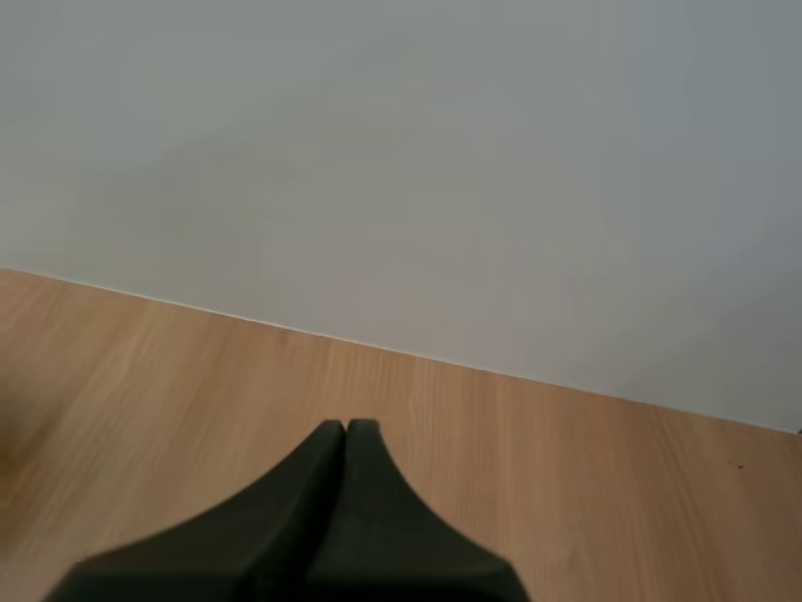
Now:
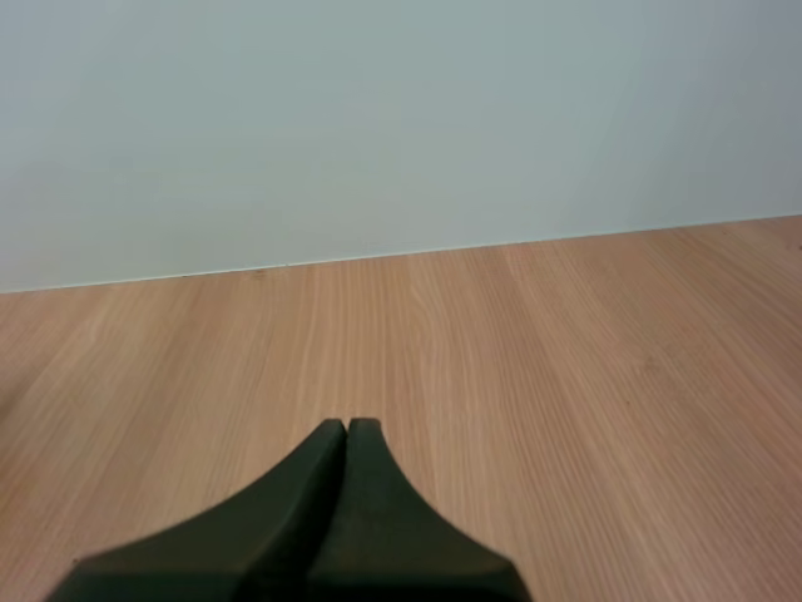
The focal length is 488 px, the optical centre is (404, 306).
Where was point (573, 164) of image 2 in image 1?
[583, 341]
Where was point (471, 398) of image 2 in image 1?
hidden
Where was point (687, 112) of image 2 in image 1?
[695, 337]
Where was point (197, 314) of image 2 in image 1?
[220, 367]
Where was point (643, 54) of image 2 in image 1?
[676, 290]
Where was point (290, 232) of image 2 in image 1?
[320, 312]
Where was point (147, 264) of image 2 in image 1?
[185, 294]
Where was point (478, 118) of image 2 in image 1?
[515, 288]
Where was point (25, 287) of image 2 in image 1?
[70, 276]
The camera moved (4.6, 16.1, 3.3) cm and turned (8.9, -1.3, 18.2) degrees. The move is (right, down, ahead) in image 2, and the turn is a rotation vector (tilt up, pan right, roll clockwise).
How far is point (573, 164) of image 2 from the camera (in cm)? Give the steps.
In image 1: (583, 341)
Lens distortion: small
With the camera's turn undone = (583, 341) rotated by (-8.9, 1.3, -18.2) degrees = (612, 356)
Parallax in y = 356 - 164 = 192 px
Pixels from centre = 356 - 306 = 50 px
Depth = (focal length × move down - pixels from centre × move ahead) / parallax = (488 × 16.1 - 50 × 3.3) / 192 = (7856.8 - 165) / 192 = 7691.8 / 192 = 40.1 cm
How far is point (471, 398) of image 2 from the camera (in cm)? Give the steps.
In image 1: hidden, so can't triangulate
Estimated depth ≈ 29.3 cm
